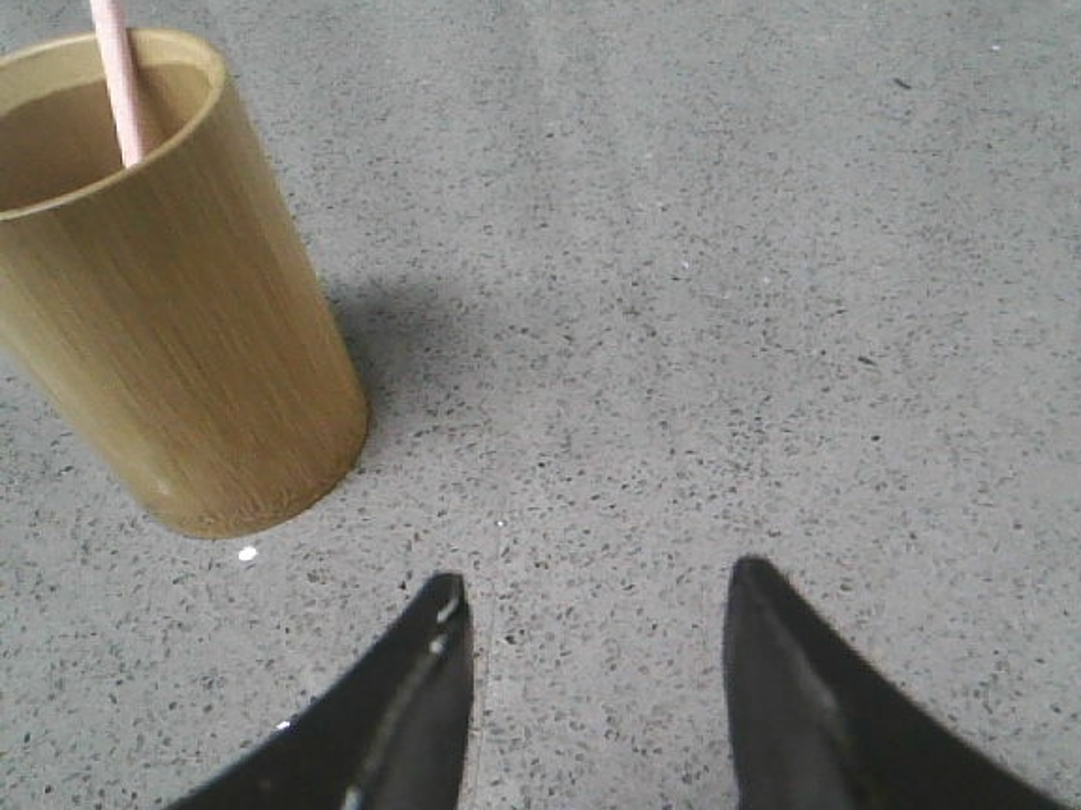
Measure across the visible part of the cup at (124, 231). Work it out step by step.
True size: about 14.7 cm
Edges: (45, 44), (251, 530)
Size in the image = sqrt((251 - 45)^2 + (530 - 44)^2) = 528 px
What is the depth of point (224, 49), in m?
0.50
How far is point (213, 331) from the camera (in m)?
0.23
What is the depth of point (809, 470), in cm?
29.1
